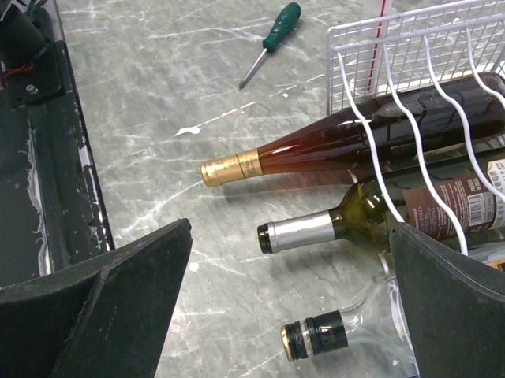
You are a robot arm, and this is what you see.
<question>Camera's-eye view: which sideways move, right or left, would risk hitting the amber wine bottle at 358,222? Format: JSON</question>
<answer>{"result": "right"}</answer>
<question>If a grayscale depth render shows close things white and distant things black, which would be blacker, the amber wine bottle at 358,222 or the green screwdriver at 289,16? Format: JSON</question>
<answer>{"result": "the green screwdriver"}</answer>
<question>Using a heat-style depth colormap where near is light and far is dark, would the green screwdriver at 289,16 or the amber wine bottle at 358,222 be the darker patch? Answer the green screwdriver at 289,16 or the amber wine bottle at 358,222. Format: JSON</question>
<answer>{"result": "the green screwdriver"}</answer>
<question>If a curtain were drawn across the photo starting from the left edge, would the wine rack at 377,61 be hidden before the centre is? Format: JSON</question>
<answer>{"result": "no"}</answer>
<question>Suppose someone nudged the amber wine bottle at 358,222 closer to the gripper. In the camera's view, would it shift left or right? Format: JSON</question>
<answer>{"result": "left"}</answer>
